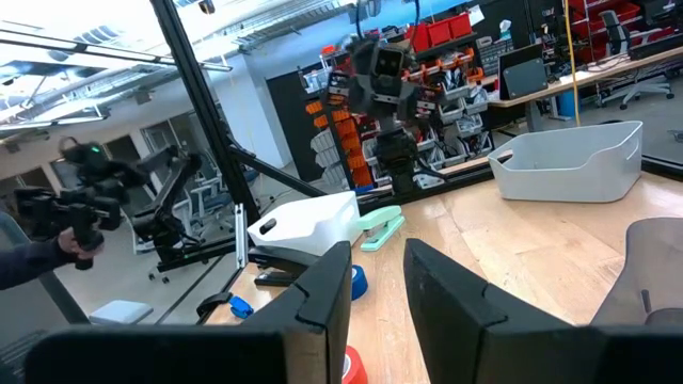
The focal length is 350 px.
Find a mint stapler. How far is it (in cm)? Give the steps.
Position in the image: (380, 223)
Endpoints: (374, 211), (386, 241)
Span in the image = sqrt((386 - 374)**2 + (241 - 211)**2) = 32 px
True span ~ 5.7 cm
Depth = focal length * true span / span in the image = 350 * 5.7 / 32 = 62.3 cm
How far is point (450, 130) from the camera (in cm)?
234.4
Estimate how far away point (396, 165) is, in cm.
74.3
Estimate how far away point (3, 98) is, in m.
4.169
